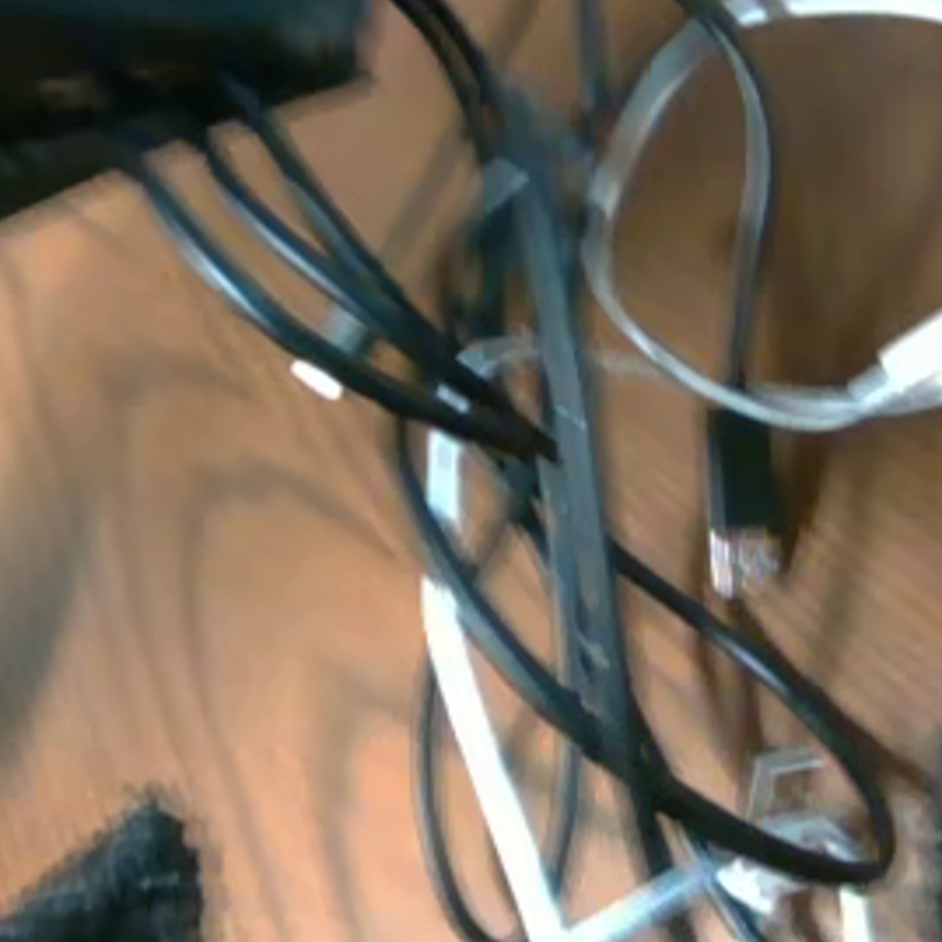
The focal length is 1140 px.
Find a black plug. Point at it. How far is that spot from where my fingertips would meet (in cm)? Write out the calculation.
Where the fingertips would meet: at (527, 889), depth ≈ 9.5 cm
Black plug: at (744, 478), depth ≈ 23.8 cm
Ahead = object depth - fingertip depth = 23.8 - 9.5 = 14.3 cm
Right of the fingertips ≈ 4.5 cm
Down from the fingertips ≈ -3.4 cm
Distance = sqrt(ahead^2 + right^2 + down^2) = sqrt(14.3^2 + 4.5^2 + (-3.4)^2) = 15.4 cm
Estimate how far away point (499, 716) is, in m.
0.261
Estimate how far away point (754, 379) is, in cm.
26.2
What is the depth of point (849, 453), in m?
0.239
